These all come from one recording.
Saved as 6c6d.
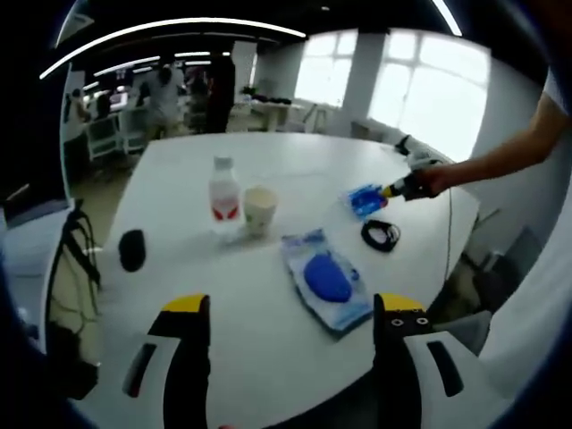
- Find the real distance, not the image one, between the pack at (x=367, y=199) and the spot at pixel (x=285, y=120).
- Roughly 333.0 centimetres.
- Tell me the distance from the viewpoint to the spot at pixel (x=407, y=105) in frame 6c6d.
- Roughly 202.0 centimetres.
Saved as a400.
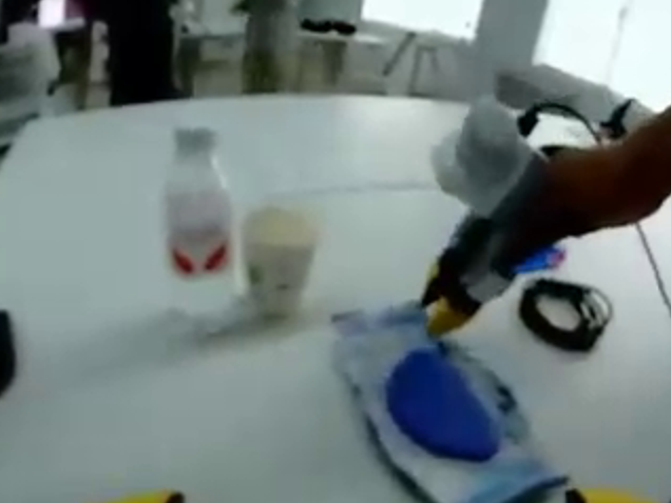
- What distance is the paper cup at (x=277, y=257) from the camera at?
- Roughly 36.5 centimetres.
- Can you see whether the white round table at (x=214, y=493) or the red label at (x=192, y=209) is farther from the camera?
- The red label.
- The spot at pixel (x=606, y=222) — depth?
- Roughly 28.9 centimetres.
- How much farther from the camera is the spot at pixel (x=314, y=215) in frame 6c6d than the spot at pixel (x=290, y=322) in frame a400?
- 9.0 centimetres.
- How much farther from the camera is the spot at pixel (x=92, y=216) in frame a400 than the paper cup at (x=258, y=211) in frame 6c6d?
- 17.0 centimetres.
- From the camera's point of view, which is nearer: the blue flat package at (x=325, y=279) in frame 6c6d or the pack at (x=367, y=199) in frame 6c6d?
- The blue flat package.
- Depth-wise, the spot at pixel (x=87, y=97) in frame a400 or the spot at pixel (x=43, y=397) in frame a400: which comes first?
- The spot at pixel (x=43, y=397) in frame a400.
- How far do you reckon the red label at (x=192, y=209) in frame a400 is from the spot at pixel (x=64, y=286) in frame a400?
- Roughly 20.6 centimetres.
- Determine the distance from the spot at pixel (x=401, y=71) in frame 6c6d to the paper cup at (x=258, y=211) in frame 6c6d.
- Roughly 305.2 centimetres.
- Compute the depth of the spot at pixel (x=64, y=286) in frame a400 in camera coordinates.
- Roughly 40.0 centimetres.
